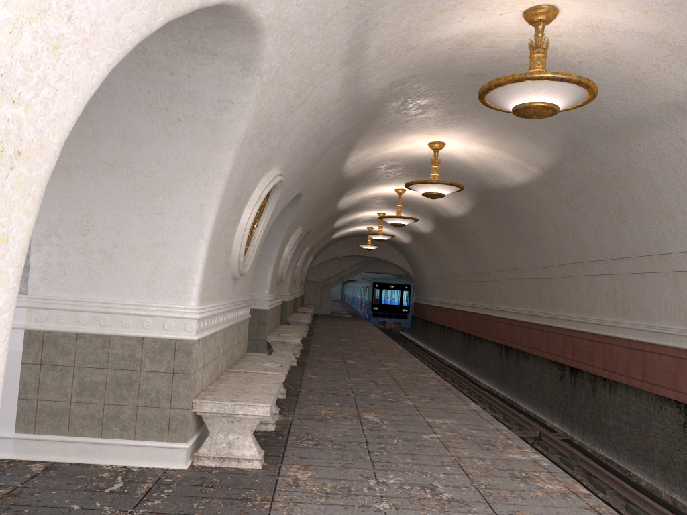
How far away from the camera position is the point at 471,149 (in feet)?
33.4

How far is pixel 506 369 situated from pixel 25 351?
41.0 feet

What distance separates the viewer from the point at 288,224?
1023 centimetres

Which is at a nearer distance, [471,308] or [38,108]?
[38,108]

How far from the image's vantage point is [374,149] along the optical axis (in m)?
9.84

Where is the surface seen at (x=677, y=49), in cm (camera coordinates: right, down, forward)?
(296, -185, 528)

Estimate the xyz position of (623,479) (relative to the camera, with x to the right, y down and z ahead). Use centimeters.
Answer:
(395, 313, 840)

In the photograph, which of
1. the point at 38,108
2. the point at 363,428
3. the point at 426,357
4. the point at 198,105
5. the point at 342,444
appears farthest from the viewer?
the point at 426,357

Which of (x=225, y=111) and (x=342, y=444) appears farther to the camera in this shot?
(x=342, y=444)

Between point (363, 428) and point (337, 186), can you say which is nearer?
point (363, 428)

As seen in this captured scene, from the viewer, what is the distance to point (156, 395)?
453 centimetres

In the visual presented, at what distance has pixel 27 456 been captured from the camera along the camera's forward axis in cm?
448

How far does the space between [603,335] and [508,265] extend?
4756 mm

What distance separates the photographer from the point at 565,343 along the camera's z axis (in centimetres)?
1121

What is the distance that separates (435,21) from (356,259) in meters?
25.1

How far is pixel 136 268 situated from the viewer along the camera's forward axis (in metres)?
4.58

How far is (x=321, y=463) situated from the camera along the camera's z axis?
4876 mm

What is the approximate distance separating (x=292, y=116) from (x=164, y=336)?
218cm

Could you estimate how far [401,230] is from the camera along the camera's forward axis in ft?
75.3

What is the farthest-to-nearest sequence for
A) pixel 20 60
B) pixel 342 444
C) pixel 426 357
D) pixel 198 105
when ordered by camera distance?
pixel 426 357, pixel 342 444, pixel 198 105, pixel 20 60

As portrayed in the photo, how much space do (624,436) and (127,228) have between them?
802cm

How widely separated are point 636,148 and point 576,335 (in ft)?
15.1

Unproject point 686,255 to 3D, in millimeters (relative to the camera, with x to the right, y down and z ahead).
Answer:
(4251, -29, 7370)
